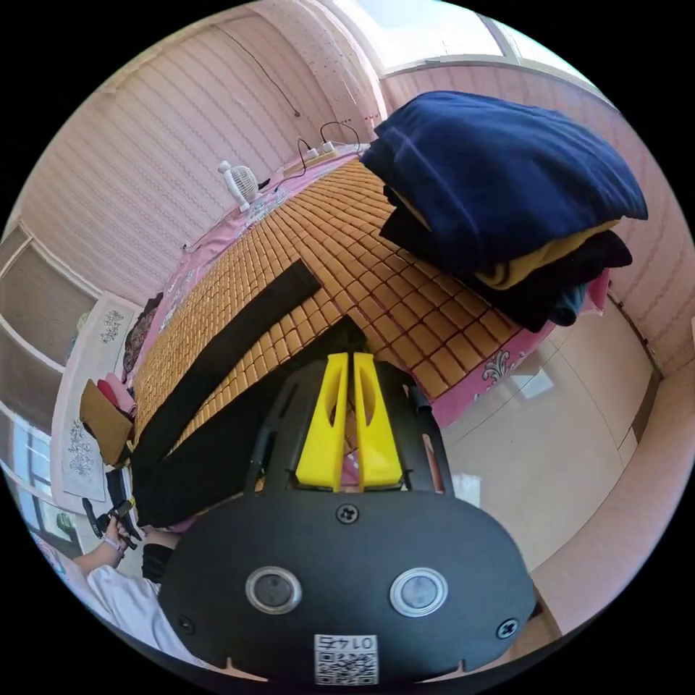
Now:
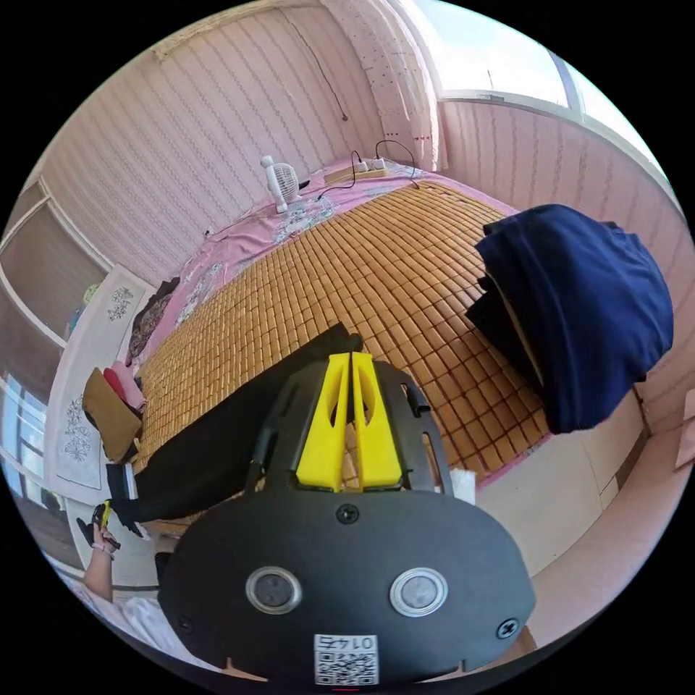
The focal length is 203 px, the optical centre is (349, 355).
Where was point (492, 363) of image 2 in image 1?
[421, 275]
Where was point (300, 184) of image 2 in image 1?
[261, 183]
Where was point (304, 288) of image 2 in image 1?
[253, 265]
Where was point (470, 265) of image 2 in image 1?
hidden
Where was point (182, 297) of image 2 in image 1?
[164, 307]
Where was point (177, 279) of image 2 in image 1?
[161, 294]
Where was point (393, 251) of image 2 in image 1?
[329, 212]
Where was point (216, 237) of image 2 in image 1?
[192, 248]
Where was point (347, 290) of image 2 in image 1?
[286, 254]
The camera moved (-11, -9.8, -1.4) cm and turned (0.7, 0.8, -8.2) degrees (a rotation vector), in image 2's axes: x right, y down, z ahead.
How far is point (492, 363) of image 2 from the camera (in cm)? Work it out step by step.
Match in image 1: (421, 275)
Lens distortion: too large to triangulate
Estimated depth ≈ 25.9 cm
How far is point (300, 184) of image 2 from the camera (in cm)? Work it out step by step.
Match in image 1: (261, 183)
Lens distortion: too large to triangulate
Estimated depth ≈ 99.9 cm
